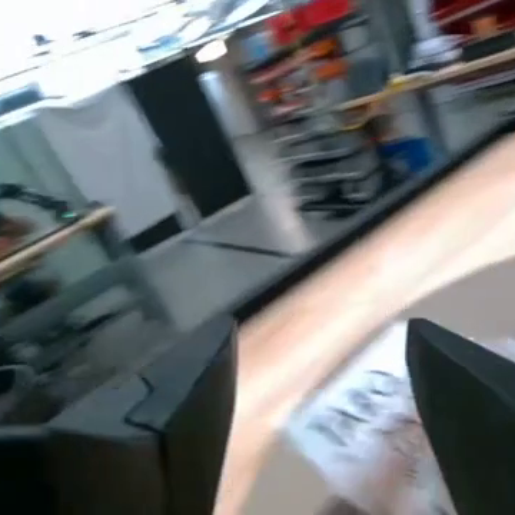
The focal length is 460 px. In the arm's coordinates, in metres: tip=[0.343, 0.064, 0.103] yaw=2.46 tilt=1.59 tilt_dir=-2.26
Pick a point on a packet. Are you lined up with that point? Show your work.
Packet: pixel (372, 415)
Spot straight below the gripper: (370, 464)
Gap right in the picture ≈ 0.003 m
Gap up in the picture ≈ 0.020 m
Picture right, in the arm's axes = (cos(yaw), sin(yaw)) = (cos(2.46), sin(2.46)) = (-0.777, 0.630)
Picture up, in the arm's axes = (-sin(yaw), cos(yaw)) = (-0.630, -0.777)
Move = gap right · picture right + gap up · picture up = 0.003 · (-0.777, 0.630) + 0.020 · (-0.630, -0.777) = (-0.015, -0.014) m
Target = tip + move = (0.343, 0.064) + (-0.015, -0.014) = (0.328, 0.050) m
Distance to move = √((-0.015)² + (-0.014)²) = 0.021 m
Lined up (within 0.02 m)? 0.021 ≥ 0.02, so no
